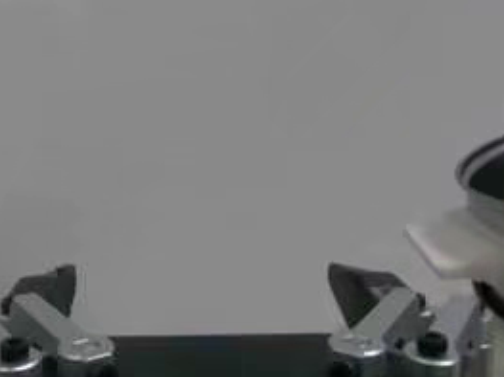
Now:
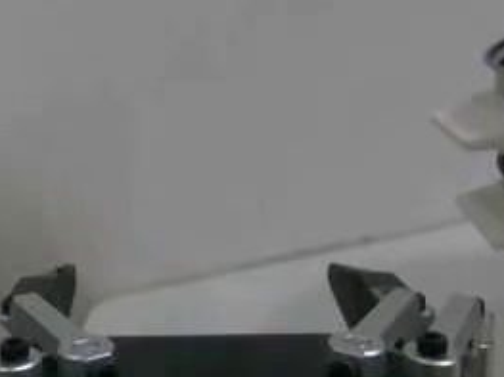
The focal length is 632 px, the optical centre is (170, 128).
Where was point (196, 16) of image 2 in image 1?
[174, 104]
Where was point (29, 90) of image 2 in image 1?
[5, 174]
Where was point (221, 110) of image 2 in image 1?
[198, 197]
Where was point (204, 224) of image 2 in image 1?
[179, 313]
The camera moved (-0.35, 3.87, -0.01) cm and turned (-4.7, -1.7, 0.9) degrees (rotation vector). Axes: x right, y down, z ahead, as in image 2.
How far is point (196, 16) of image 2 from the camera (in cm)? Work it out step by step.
In image 1: (174, 104)
Lens distortion: small
With the camera's turn undone = (174, 104) rotated by (4.7, 1.7, -0.9) degrees = (192, 52)
Shift in y = 52 − 16 = 36 px
Pixels from centre = 52 − 128 = -76 px
Depth = (focal length × move down − pixels from centre × move ahead) ÷ shift = (632 × 3.87 − (-76) × (-0.01)) ÷ 36 = (2445.84 − 0.76) ÷ 36 = 2445.08 ÷ 36 = 67.9 cm
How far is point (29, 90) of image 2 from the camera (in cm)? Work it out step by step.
In image 1: (5, 174)
Lens distortion: small
With the camera's turn undone = (5, 174) rotated by (4.7, 1.7, -0.9) degrees = (26, 124)
Shift in y = 124 − 90 = 34 px
Pixels from centre = 124 − 128 = -4 px
Depth = (focal length × move down − pixels from centre × move ahead) ÷ shift = (632 × 3.87 − (-4) × (-0.01)) ÷ 34 = (2445.84 − 0.04) ÷ 34 = 2445.8 ÷ 34 = 71.9 cm
